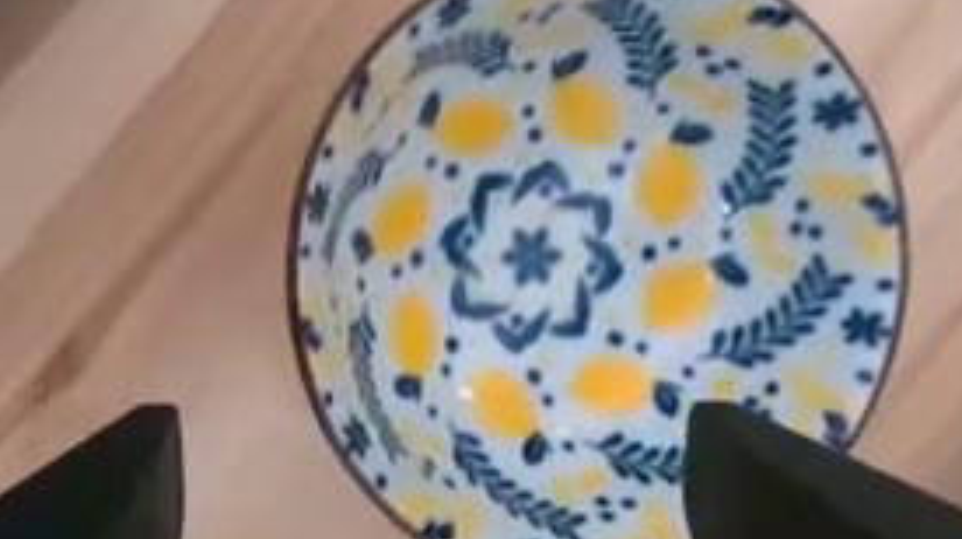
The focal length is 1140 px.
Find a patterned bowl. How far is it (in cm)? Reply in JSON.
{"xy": [592, 257], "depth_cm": 25.6}
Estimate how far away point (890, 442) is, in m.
0.28
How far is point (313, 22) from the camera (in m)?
0.25
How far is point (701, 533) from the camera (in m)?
0.10
